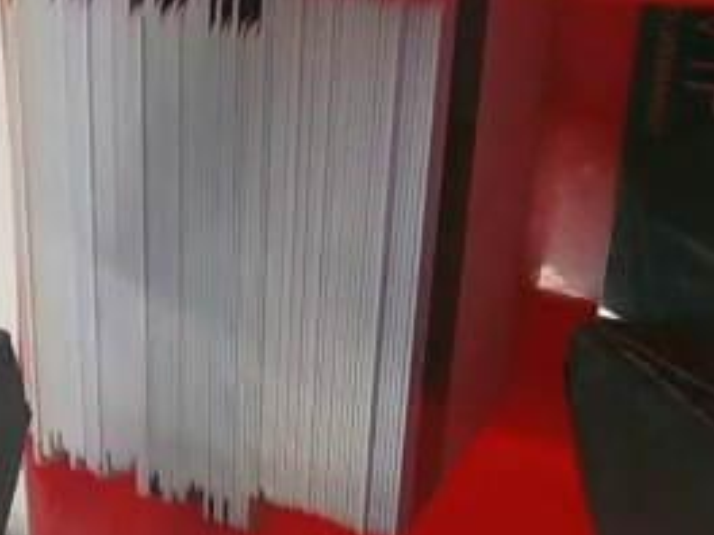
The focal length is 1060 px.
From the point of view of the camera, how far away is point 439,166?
0.142 m

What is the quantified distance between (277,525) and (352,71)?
80 millimetres

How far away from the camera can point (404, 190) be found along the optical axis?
0.140 meters

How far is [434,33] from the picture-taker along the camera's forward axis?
13.1cm

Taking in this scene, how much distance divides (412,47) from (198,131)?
0.113ft

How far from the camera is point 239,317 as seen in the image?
0.158 meters

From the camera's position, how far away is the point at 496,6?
0.490ft

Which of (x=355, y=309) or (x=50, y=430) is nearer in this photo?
(x=355, y=309)

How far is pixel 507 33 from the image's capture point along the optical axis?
15.8 centimetres

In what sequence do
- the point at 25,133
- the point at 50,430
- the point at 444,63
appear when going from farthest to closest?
the point at 50,430 → the point at 25,133 → the point at 444,63

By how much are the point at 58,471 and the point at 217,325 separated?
49 mm

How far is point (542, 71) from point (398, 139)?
53 mm

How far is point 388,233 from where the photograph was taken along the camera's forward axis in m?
0.144

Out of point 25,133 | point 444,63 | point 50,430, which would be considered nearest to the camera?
point 444,63

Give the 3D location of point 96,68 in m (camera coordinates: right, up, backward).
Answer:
(-0.038, 0.029, -0.151)

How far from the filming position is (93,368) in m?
0.172

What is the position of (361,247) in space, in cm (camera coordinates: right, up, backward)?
(0.0, 0.3, -14.6)

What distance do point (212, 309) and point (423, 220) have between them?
0.037 meters

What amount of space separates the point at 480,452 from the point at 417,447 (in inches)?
1.65

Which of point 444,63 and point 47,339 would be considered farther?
point 47,339

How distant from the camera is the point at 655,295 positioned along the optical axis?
0.608 feet

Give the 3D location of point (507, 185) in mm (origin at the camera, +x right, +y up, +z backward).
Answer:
(25, 14, -176)
